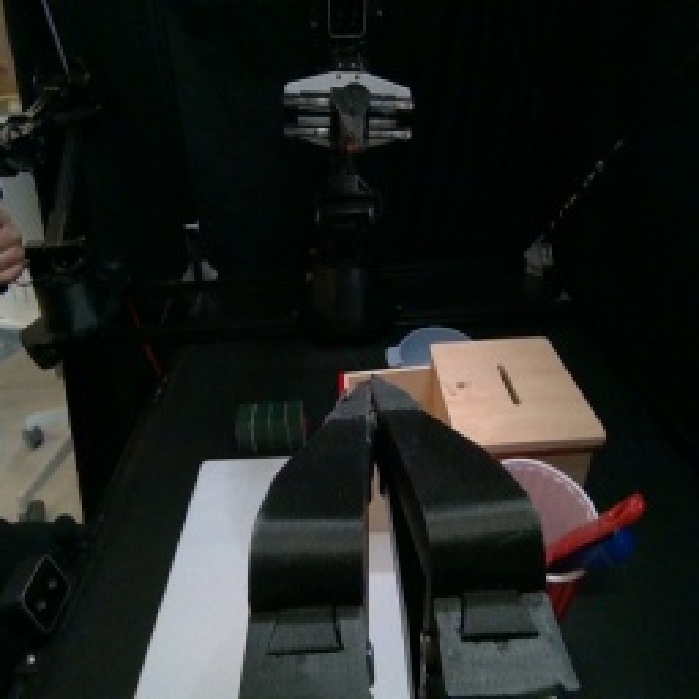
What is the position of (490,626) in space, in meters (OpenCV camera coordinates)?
(0.023, 0.033, 0.069)

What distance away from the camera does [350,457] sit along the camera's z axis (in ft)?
0.307

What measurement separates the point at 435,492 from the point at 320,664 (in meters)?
0.030

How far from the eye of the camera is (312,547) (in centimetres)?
7.2

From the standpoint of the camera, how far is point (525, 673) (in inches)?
2.52

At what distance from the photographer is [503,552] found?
7.1cm

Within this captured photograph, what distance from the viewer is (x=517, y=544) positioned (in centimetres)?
7.1

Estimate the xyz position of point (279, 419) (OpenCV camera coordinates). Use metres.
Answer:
(-0.094, 0.069, 0.583)

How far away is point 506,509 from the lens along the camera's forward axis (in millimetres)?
74

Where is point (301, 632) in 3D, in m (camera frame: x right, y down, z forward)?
(-0.008, 0.034, 0.069)

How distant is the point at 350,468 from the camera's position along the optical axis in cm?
9.0

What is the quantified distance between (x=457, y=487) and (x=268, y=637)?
3.9 centimetres

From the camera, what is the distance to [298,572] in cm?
7.1

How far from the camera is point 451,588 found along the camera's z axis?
0.071m
